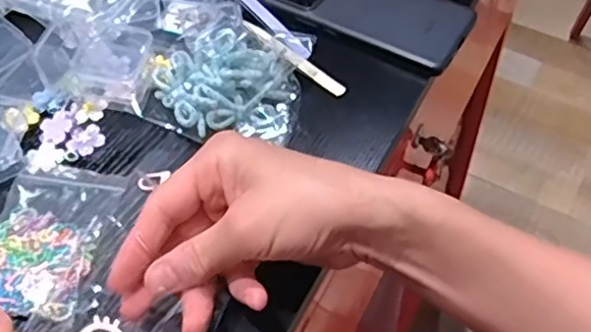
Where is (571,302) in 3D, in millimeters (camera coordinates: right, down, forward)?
(140, 70, 323)

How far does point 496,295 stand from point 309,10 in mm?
267

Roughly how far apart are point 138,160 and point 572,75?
121.7 cm

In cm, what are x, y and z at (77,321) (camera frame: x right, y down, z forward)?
(-11.9, 8.5, 36.5)

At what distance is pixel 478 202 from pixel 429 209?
0.97m

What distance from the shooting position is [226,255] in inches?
12.62

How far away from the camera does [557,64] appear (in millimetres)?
1413

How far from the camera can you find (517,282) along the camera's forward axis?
0.33 m

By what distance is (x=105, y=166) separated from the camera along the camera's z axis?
0.43 m

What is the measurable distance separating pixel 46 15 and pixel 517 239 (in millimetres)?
367

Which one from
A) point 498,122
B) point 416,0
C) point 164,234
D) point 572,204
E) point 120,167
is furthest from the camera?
point 498,122

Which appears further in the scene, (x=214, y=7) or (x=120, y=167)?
(x=214, y=7)

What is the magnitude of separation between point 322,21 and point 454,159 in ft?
1.86

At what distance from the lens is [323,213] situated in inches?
12.43

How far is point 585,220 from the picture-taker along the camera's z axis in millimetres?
1222

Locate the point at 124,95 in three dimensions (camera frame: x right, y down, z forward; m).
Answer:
(-0.118, -0.049, 0.450)

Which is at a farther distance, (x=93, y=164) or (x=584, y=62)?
(x=584, y=62)

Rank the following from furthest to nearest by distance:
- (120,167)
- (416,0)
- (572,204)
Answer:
(572,204) → (416,0) → (120,167)

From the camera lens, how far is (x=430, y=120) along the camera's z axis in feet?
4.91

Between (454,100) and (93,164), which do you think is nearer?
(93,164)

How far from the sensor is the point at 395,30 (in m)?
0.48

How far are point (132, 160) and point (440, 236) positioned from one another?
8.36 inches

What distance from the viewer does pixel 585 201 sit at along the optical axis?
1232mm
